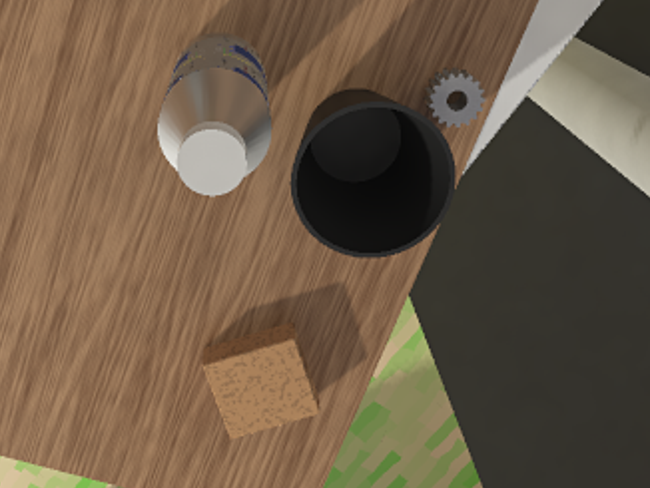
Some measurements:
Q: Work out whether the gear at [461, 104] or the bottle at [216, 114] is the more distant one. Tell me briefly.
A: The gear, I'd say.
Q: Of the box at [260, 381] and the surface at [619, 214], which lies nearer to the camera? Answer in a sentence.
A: The box at [260, 381] is closer to the camera.
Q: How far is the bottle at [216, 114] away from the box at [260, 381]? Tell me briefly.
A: Around 0.240 m.
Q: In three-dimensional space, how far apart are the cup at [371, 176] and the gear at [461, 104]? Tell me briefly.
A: roughly 0.070 m
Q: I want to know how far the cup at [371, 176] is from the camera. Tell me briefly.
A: Maybe 0.565 m.
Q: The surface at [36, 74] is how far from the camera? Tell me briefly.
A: 0.526 m.
